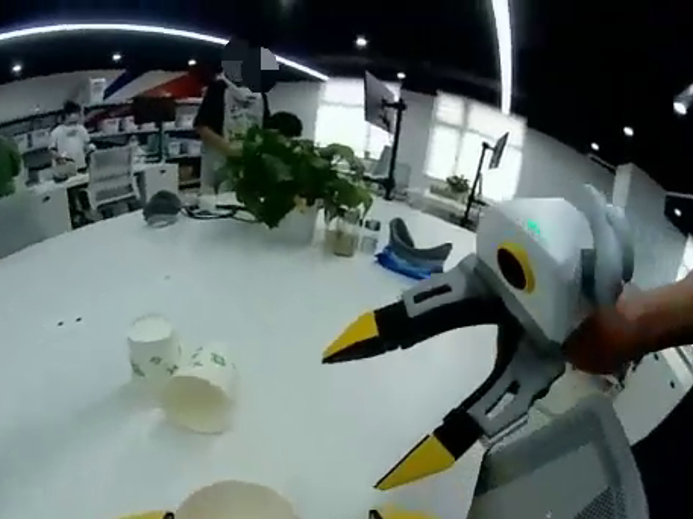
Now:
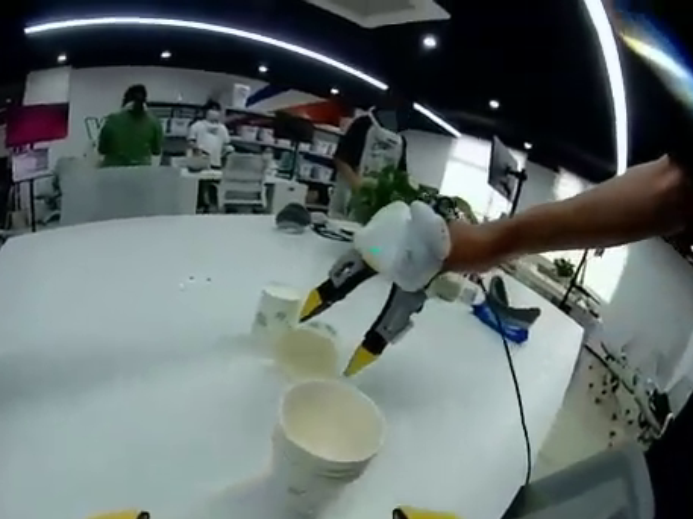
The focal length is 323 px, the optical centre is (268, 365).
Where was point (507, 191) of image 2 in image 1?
[386, 124]
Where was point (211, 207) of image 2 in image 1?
[85, 213]
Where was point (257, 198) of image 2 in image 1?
[128, 190]
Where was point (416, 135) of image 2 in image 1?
[279, 87]
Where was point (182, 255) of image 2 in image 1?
[50, 294]
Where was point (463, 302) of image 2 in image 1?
[364, 254]
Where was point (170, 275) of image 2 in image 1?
[40, 325]
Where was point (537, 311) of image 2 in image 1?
[449, 246]
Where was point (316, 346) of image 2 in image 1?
[206, 388]
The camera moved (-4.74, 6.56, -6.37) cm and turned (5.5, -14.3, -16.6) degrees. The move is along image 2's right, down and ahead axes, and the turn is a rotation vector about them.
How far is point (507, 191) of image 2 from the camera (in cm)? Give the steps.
Same point in image 1: (386, 124)
Lens distortion: too large to triangulate
Estimated depth ≈ 155.3 cm
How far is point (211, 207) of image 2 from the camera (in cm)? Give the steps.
Same point in image 1: (85, 213)
Lens distortion: too large to triangulate
Estimated depth ≈ 296.9 cm
